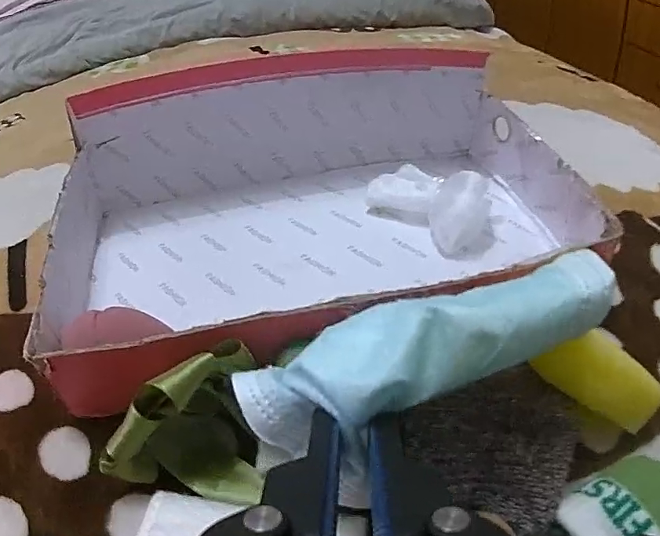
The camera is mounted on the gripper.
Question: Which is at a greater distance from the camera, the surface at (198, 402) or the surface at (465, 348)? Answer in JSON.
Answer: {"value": "surface at (198, 402)"}

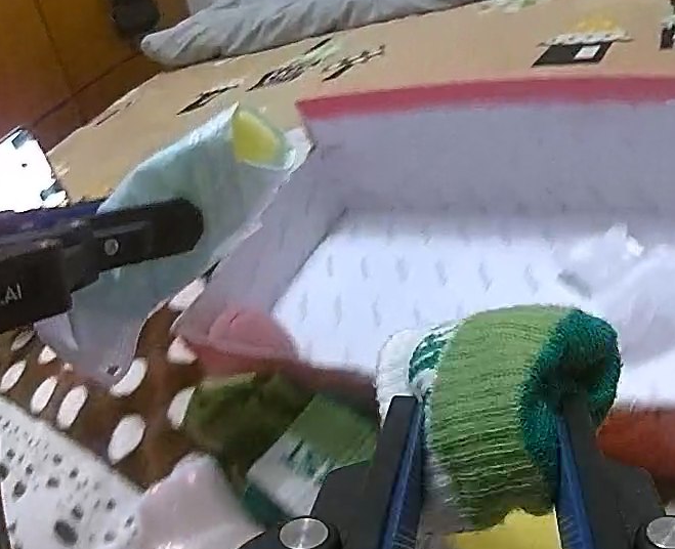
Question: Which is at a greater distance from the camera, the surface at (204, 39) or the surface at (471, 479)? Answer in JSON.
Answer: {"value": "surface at (204, 39)"}

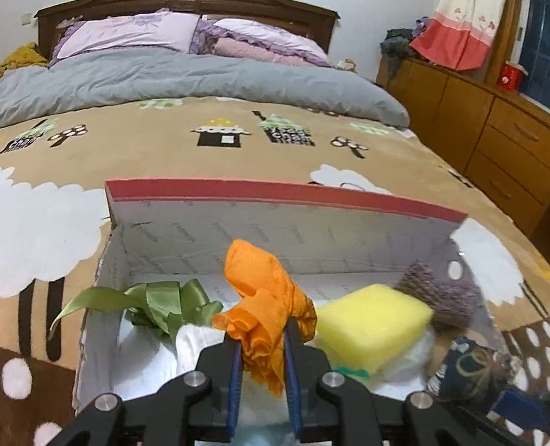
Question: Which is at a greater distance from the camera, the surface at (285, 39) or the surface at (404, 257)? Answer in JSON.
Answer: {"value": "surface at (285, 39)"}

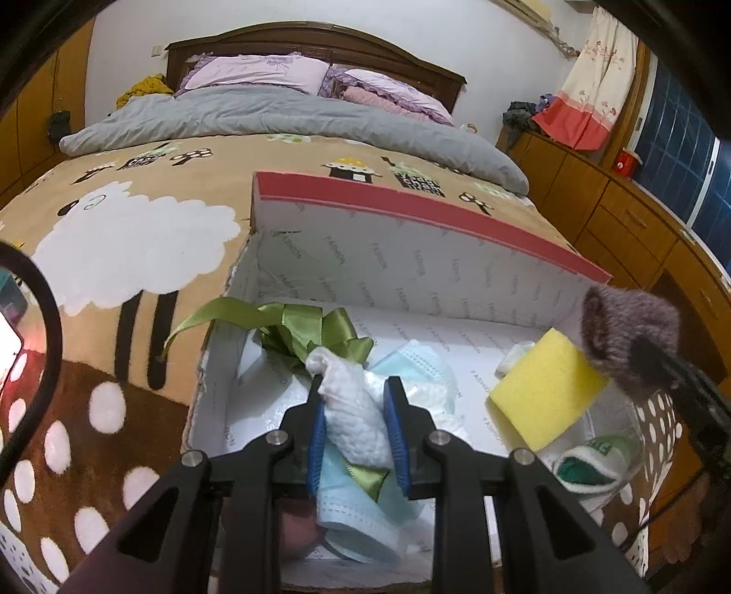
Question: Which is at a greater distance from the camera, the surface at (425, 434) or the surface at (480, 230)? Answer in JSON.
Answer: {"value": "surface at (480, 230)"}

